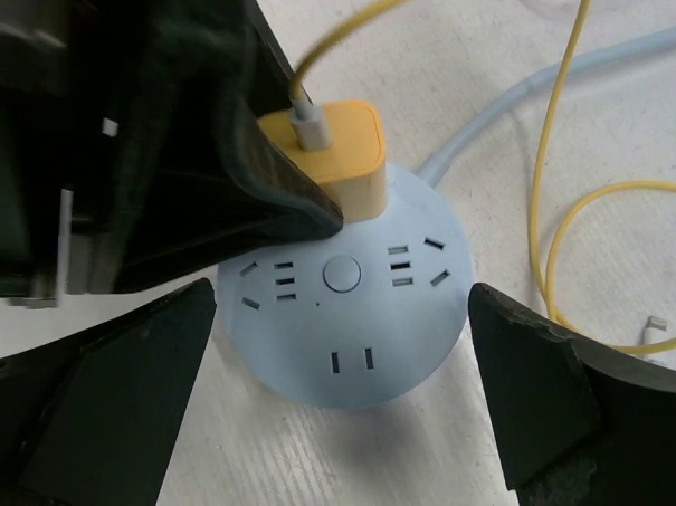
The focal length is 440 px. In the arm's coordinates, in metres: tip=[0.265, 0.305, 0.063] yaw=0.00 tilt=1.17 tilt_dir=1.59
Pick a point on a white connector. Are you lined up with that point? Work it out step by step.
White connector: at (308, 121)
Where the gripper would land if lowered straight down: (342, 299)
Gap right in the picture ≈ -0.006 m
Gap up in the picture ≈ 0.042 m
Picture right, in the arm's axes = (cos(yaw), sin(yaw)) = (cos(0.00), sin(0.00)) = (1.000, 0.000)
Picture up, in the arm's axes = (-sin(yaw), cos(yaw)) = (0.000, 1.000)
Move = gap right × picture right + gap up × picture up = -0.006 × (1.000, 0.000) + 0.042 × (0.000, 1.000) = (-0.006, 0.042) m
Goal = tip + move = (0.265, 0.305) + (-0.006, 0.042) = (0.259, 0.347) m
Length of the move = √((-0.006)² + 0.042²) = 0.042 m
Lined up (within 0.02 m)? 0.042 ≥ 0.02, so no
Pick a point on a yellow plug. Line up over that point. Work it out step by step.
Yellow plug: at (349, 170)
Where the gripper would land if lowered straight down: (342, 299)
Gap right in the picture ≈ 0.004 m
Gap up in the picture ≈ 0.034 m
Picture right, in the arm's axes = (cos(yaw), sin(yaw)) = (cos(0.00), sin(0.00)) = (1.000, 0.000)
Picture up, in the arm's axes = (-sin(yaw), cos(yaw)) = (0.000, 1.000)
Move = gap right × picture right + gap up × picture up = 0.004 × (1.000, 0.000) + 0.034 × (0.000, 1.000) = (0.004, 0.034) m
Goal = tip + move = (0.265, 0.305) + (0.004, 0.034) = (0.269, 0.339) m
Length of the move = √(0.004² + 0.034²) = 0.034 m
Already lined up (within 0.02 m)? 0.034 ≥ 0.02, so no
